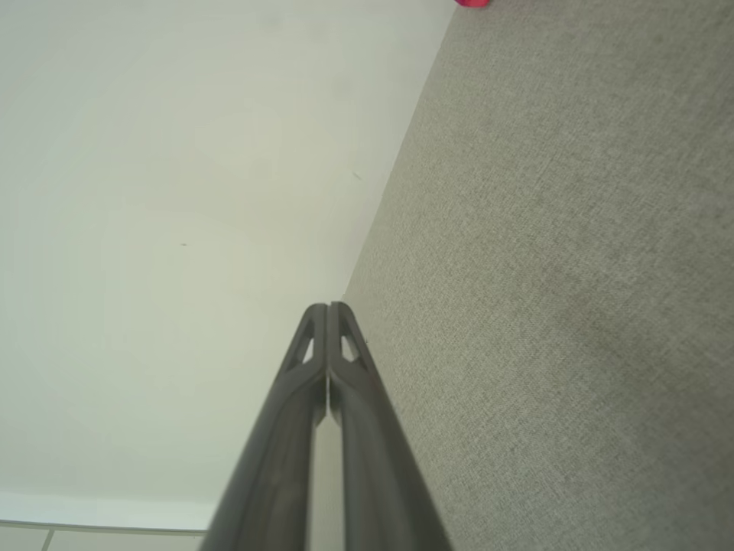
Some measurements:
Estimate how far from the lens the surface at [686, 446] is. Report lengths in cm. The depth is 11.5 centimetres.
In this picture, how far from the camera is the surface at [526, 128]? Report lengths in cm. Close to 22.5 centimetres.
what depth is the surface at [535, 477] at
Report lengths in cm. About 15.9 centimetres from the camera.
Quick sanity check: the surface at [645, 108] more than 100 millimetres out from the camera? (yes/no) Yes
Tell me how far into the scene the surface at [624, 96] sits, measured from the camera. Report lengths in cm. 16.9 centimetres.
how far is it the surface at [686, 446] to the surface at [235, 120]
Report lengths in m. roughly 0.493 metres
